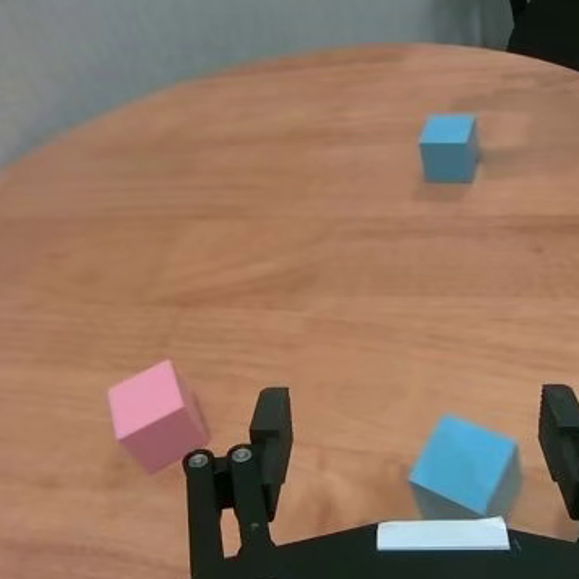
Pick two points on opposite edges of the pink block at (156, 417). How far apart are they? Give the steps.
Actual span ≈ 4.2 cm
Endpoints: (135, 375), (177, 459)
Span in the image = √((177 - 135)² + (459 - 375)²) = 94 px
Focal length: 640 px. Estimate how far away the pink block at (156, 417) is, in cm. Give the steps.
Distance = focal length × actual span / span in the image = 640 × 4.2 / 94 = 28.6 cm
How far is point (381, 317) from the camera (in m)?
0.32
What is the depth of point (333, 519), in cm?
24.9
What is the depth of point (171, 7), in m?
0.66
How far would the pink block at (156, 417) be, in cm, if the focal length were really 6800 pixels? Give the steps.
Distance = focal length × actual span / span in the image = 6800 × 4.2 / 94 = 303.8 cm
